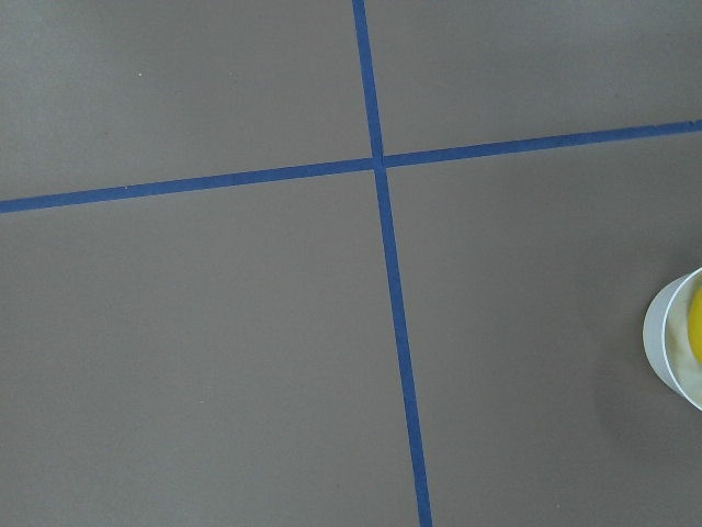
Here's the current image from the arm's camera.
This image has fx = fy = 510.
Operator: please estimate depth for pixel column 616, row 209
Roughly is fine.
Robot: Around 43 centimetres.
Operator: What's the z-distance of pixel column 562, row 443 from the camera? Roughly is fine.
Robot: Around 42 centimetres.
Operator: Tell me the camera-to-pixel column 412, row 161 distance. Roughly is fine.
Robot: Around 43 centimetres.
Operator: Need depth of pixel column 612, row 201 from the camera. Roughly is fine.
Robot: Around 43 centimetres.
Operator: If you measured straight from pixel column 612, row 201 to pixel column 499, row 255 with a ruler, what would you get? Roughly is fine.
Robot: Around 11 centimetres.
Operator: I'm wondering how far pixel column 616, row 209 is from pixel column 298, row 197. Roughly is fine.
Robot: Around 27 centimetres.
